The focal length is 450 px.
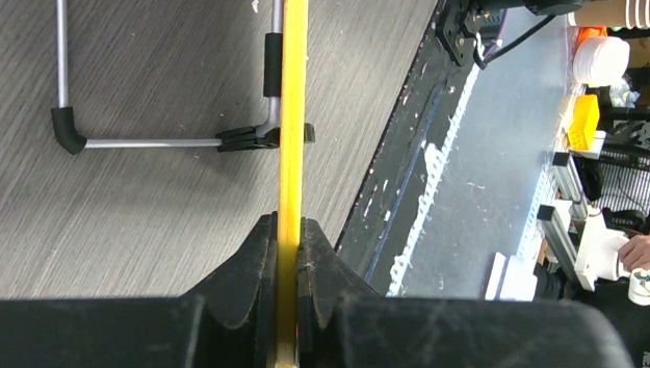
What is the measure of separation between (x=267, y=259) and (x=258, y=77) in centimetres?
24.3

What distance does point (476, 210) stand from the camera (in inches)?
25.58

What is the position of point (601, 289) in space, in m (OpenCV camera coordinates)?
(0.647, 0.247, 1.104)

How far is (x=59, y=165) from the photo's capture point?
9.07 inches

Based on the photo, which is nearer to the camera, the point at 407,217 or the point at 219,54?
the point at 219,54

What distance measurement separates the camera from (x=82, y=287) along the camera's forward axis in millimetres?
248

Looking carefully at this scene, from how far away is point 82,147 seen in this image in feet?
0.763

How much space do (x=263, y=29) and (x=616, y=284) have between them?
109.7 cm

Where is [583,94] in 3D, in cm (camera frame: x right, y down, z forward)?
(54.2, -19.0, 97.7)

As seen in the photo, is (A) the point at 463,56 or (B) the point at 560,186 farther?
(B) the point at 560,186

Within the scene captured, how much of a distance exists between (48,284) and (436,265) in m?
0.448

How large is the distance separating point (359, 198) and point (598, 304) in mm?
935

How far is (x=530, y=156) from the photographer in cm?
79.7

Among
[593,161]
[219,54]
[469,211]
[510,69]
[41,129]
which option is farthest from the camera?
[593,161]

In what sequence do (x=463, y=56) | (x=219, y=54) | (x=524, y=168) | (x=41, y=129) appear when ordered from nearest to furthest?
1. (x=41, y=129)
2. (x=219, y=54)
3. (x=463, y=56)
4. (x=524, y=168)

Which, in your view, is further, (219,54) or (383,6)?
(383,6)

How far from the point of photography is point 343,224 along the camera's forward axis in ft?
1.399

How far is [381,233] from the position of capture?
47.6 cm

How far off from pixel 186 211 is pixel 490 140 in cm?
49.4

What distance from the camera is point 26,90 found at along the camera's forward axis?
0.213 meters

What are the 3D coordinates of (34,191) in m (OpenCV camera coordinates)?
(-0.152, 0.004, 0.223)

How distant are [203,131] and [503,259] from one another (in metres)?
0.596

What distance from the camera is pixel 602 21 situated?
80.6 cm
